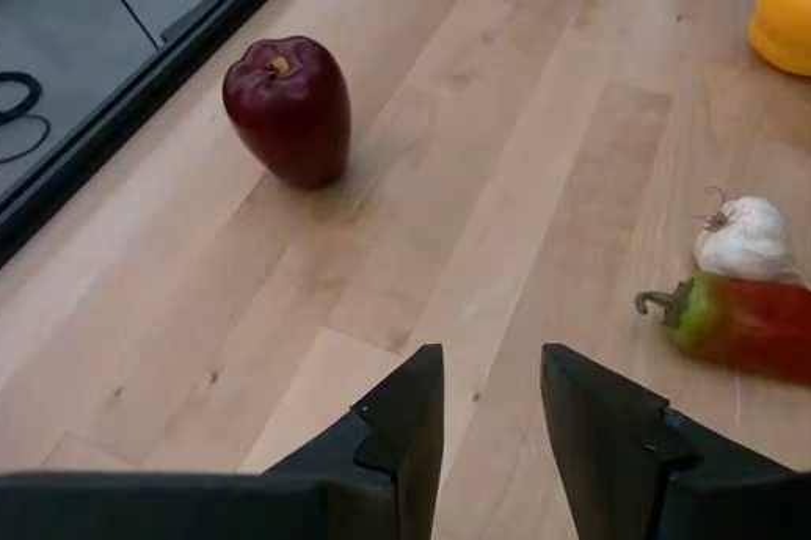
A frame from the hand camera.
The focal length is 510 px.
Input: Picture this frame reflected across its horizontal center line. On which side of the red apple, left or right, does the garlic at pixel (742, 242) land?
Options: right | left
Output: right
Input: Which direction, left or right as seen in the image, should the garlic be nudged to get it farther from the red apple?
Options: left | right
Output: right
Input: Moving sideways, through which edge could the red chili at pixel (770, 328) leave the frame only after the longer trip: left or right?
Options: left | right
Output: left
